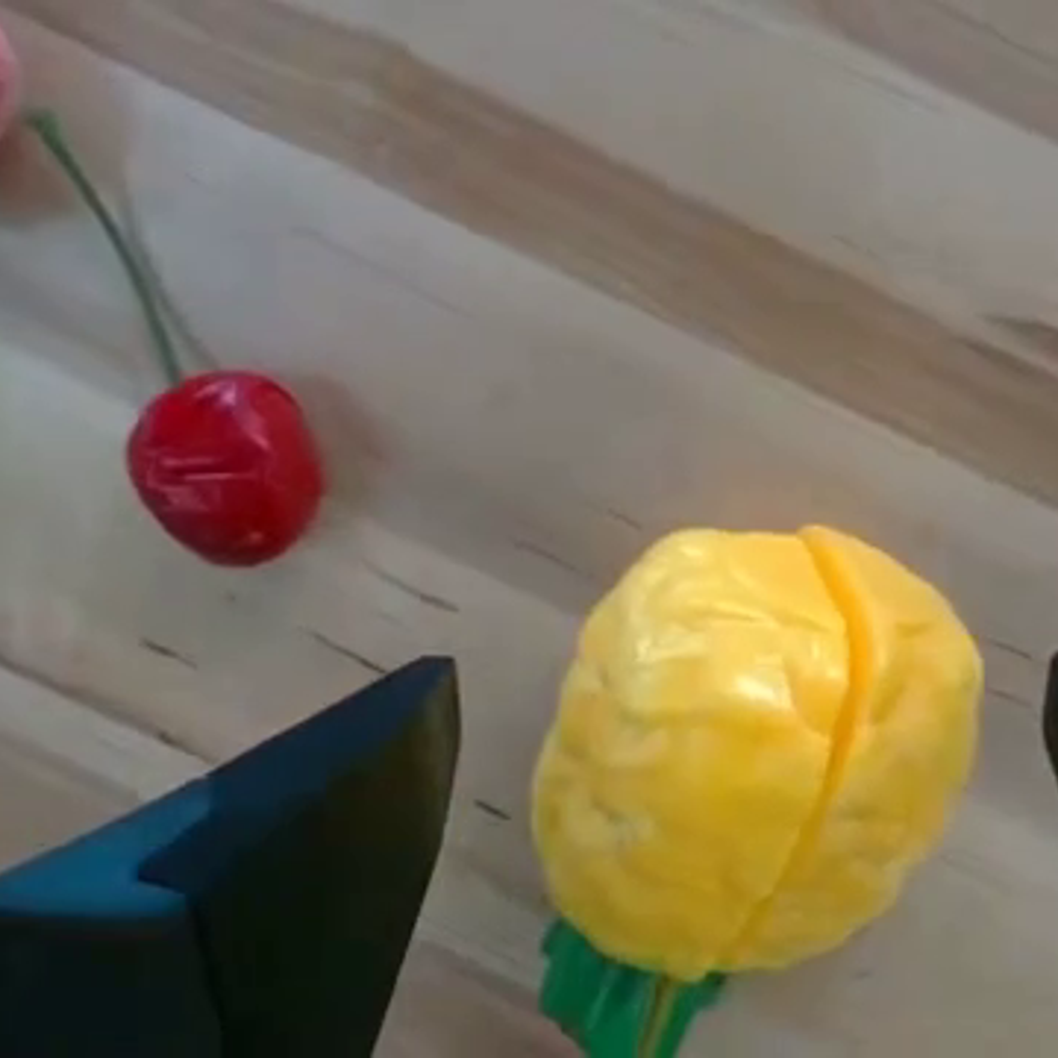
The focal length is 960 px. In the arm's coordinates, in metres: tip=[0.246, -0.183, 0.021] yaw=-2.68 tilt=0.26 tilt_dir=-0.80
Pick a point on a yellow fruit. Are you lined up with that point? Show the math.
Yellow fruit: at (762, 747)
Where the gripper would land: (763, 696)
Error right in the image ≈ -0.001 m
Error up in the image ≈ 0.000 m
Image right, in the arm's axes = (cos(yaw), sin(yaw)) = (cos(-2.68), sin(-2.68)) = (-0.895, -0.445)
Image up, in the arm's axes = (-sin(yaw), cos(yaw)) = (0.445, -0.895)
Move = error right · image right + error up · image up = -0.001 · (-0.895, -0.445) + 0.000 · (0.445, -0.895) = (0.001, 0.000) m
Target = tip + move = (0.246, -0.183) + (0.001, 0.000) = (0.247, -0.183) m
Length of the move = √(0.001² + 0.000²) = 0.001 m
Lined up (within 0.02 m)? 0.001 < 0.02, so yes
